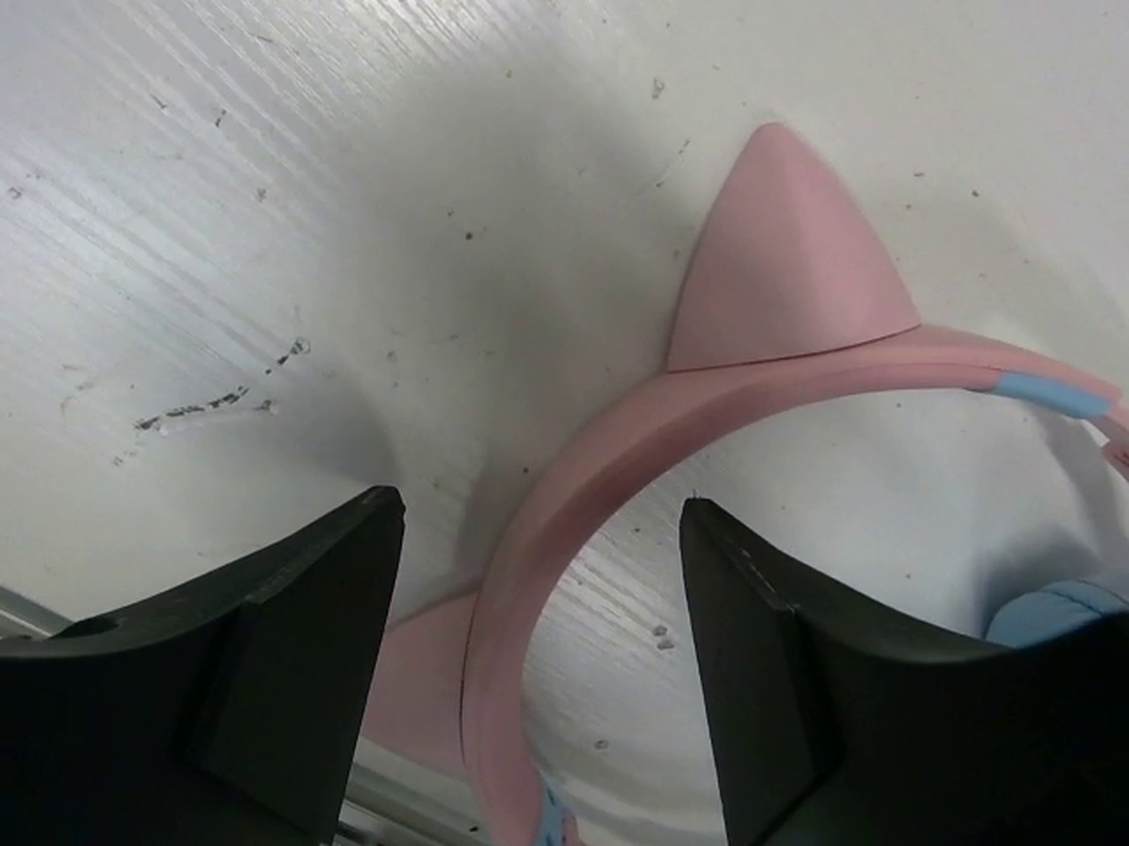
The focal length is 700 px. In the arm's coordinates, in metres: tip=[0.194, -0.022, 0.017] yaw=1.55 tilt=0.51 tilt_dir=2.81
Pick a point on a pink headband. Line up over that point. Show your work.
Pink headband: pixel (798, 316)
Going straight down, the gripper lands at: (536, 506)
Error right in the picture ≈ 0.049 m
Error up in the picture ≈ 0.043 m
Picture right, in the arm's axes = (cos(yaw), sin(yaw)) = (cos(1.55), sin(1.55)) = (0.021, 1.000)
Picture up, in the arm's axes = (-sin(yaw), cos(yaw)) = (-1.000, 0.021)
Move = error right × picture right + error up × picture up = 0.049 × (0.021, 1.000) + 0.043 × (-1.000, 0.021) = (-0.042, 0.050) m
Goal = tip + move = (0.194, -0.022) + (-0.042, 0.050) = (0.152, 0.028) m
Distance to move = √((-0.042)² + 0.050²) = 0.065 m
Lined up to begin with (within 0.02 m)? 0.065 ≥ 0.02, so no
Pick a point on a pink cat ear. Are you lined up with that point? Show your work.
Pink cat ear: pixel (794, 277)
Going straight down, the gripper lands at: (536, 506)
Error right in the picture ≈ 0.050 m
Error up in the picture ≈ 0.049 m
Picture right, in the arm's axes = (cos(yaw), sin(yaw)) = (cos(1.55), sin(1.55)) = (0.021, 1.000)
Picture up, in the arm's axes = (-sin(yaw), cos(yaw)) = (-1.000, 0.021)
Move = error right × picture right + error up × picture up = 0.050 × (0.021, 1.000) + 0.049 × (-1.000, 0.021) = (-0.048, 0.051) m
Goal = tip + move = (0.194, -0.022) + (-0.048, 0.051) = (0.146, 0.029) m
Distance to move = √((-0.048)² + 0.051²) = 0.070 m
Lined up (within 0.02 m)? 0.070 ≥ 0.02, so no
